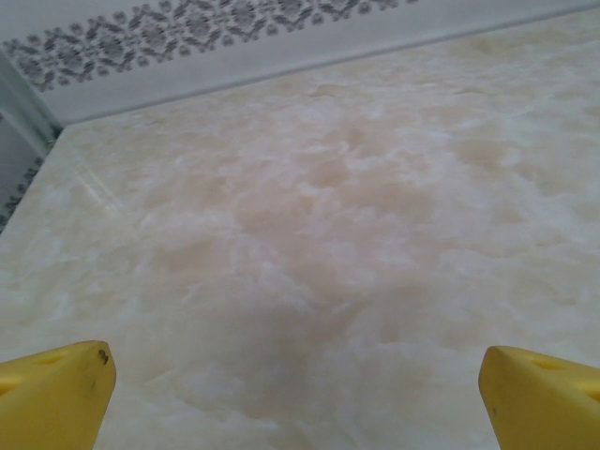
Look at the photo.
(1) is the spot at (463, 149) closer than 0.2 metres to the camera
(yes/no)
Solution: No.
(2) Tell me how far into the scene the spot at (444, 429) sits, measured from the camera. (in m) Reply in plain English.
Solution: From the lens, the spot at (444, 429) is about 0.196 metres away.
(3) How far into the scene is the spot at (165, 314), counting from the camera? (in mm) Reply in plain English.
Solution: The z-distance from the camera to the spot at (165, 314) is 280 millimetres.
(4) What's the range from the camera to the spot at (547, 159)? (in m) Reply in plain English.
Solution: The z-distance from the camera to the spot at (547, 159) is 0.299 metres.
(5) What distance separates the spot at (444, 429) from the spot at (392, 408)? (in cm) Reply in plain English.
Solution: The estimated distance from the spot at (392, 408) to the spot at (444, 429) is 2.9 centimetres.
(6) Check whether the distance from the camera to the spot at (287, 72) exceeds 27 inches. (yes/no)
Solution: No.
